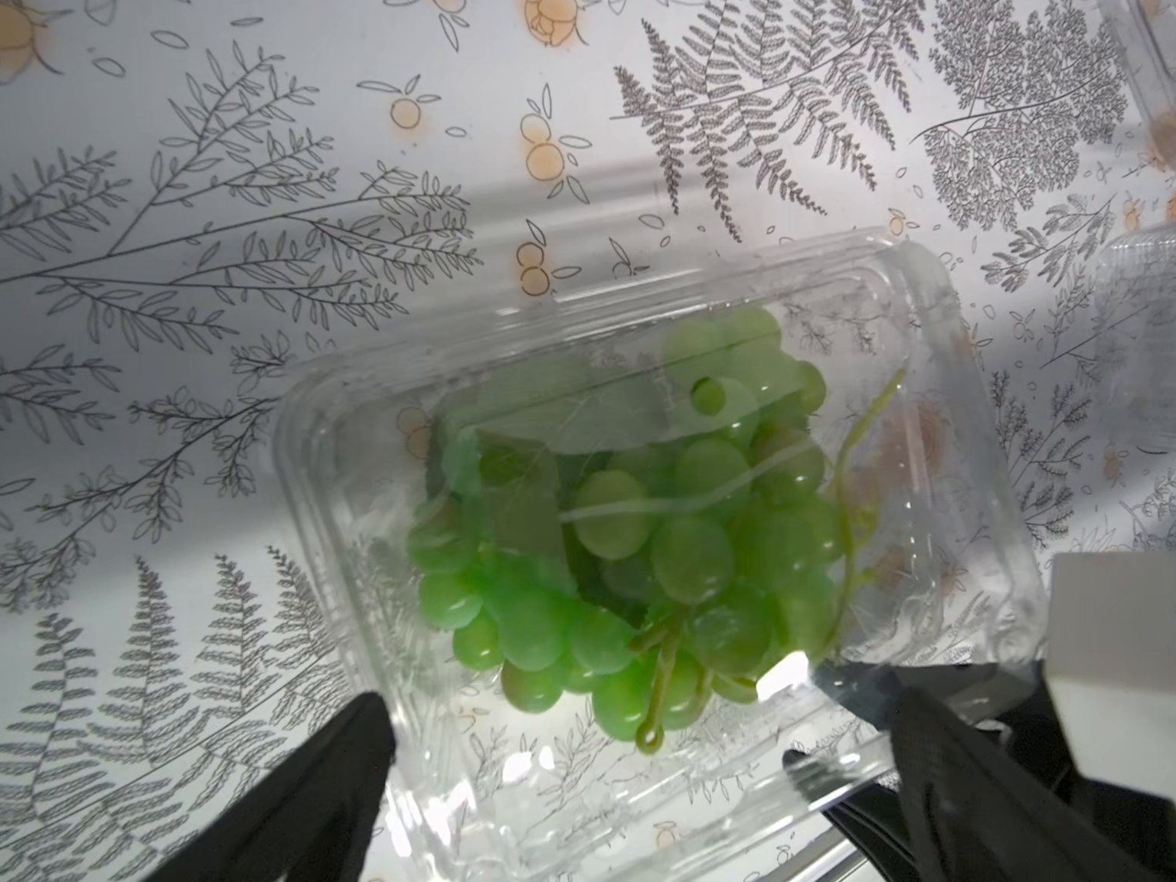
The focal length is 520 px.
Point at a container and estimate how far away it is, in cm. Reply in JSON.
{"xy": [517, 797], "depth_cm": 18.6}
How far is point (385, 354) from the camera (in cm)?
15.9
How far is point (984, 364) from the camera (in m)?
0.255
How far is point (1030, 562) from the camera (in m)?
0.279
